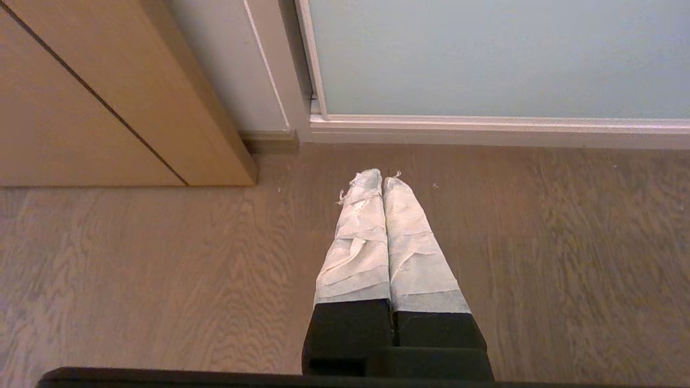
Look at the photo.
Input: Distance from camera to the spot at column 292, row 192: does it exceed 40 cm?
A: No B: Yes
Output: B
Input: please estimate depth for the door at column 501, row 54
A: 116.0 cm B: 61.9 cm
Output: B
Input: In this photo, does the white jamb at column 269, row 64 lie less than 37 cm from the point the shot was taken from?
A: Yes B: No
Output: B
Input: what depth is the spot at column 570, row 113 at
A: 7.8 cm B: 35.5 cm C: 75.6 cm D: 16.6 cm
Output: C
